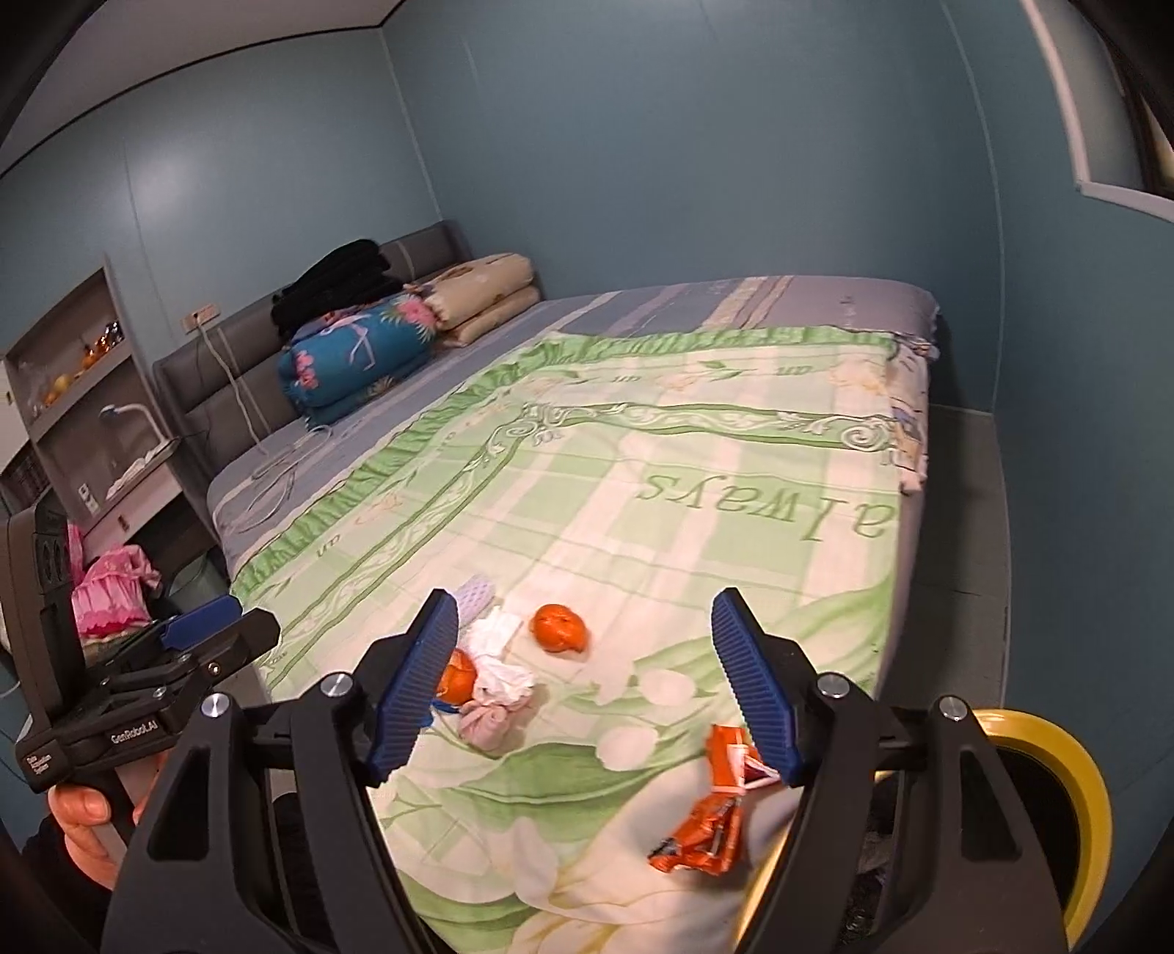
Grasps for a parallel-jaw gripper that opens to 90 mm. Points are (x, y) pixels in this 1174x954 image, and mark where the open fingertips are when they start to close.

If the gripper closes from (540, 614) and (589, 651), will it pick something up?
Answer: Yes

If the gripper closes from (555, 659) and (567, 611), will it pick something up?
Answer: Yes

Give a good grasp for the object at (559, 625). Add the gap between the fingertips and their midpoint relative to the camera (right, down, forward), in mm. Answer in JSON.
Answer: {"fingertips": [[528, 638], [597, 630]], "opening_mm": 74, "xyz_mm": [-26, 162, 446]}

